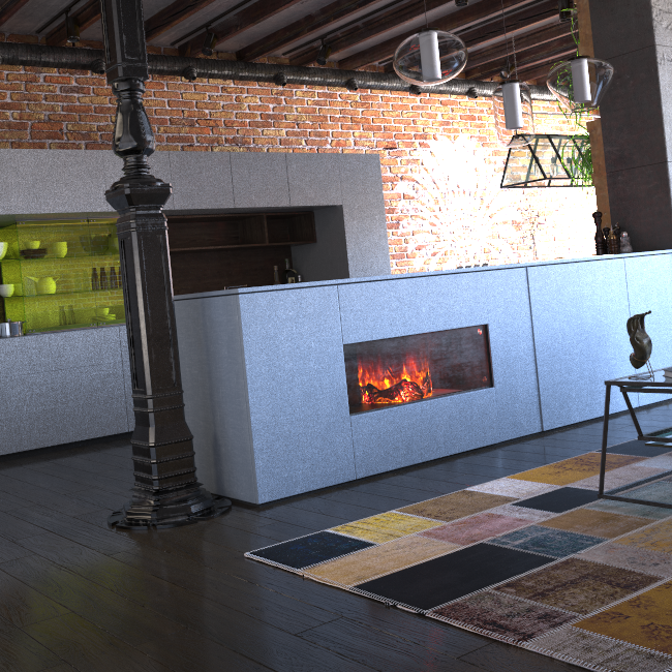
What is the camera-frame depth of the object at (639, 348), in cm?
305.7
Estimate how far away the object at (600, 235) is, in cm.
545.5
